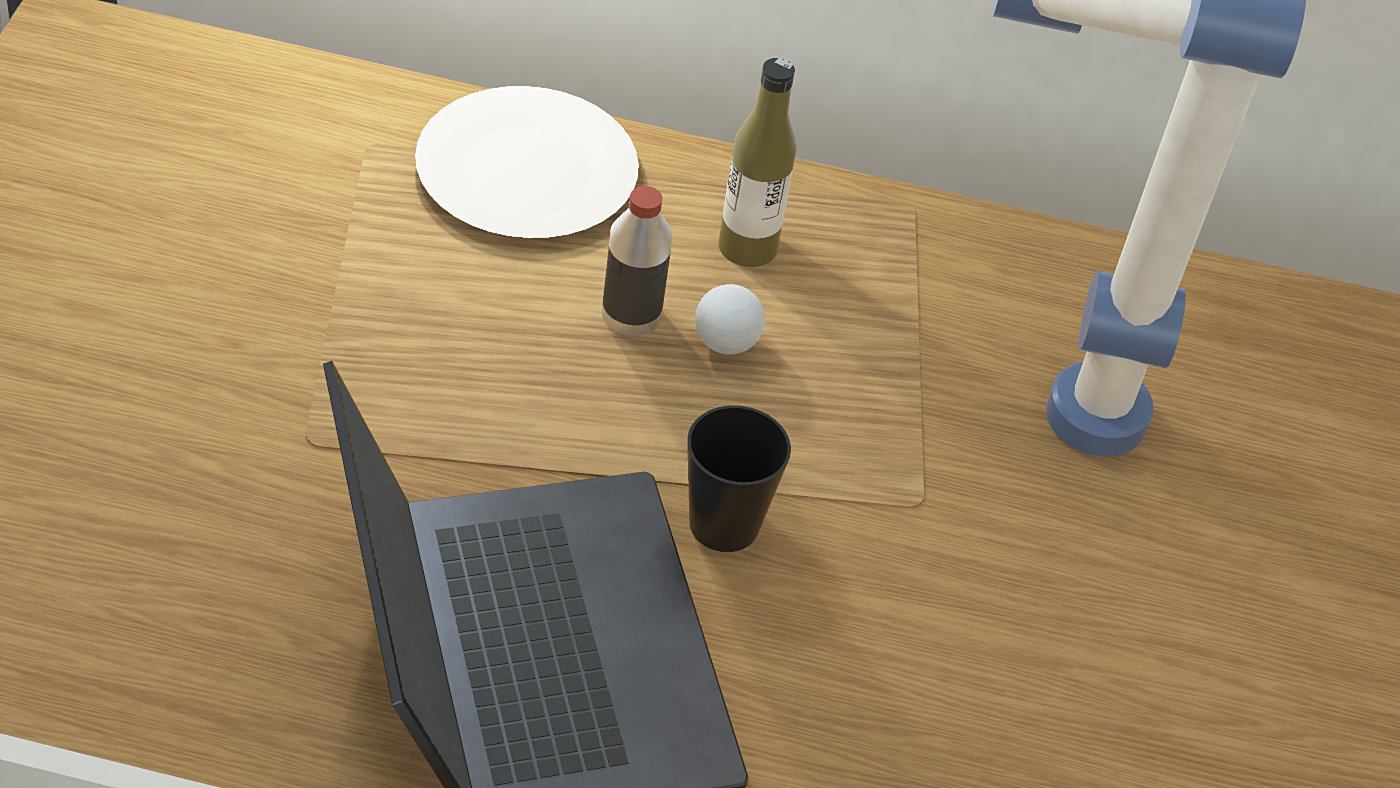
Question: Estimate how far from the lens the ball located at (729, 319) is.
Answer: 2.14m

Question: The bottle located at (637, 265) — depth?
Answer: 2.12m

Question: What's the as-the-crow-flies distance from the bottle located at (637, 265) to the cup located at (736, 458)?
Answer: 0.22m

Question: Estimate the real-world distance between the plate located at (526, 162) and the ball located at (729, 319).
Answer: 0.33m

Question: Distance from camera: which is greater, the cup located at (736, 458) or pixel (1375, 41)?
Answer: pixel (1375, 41)

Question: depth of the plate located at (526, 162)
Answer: 2.33m

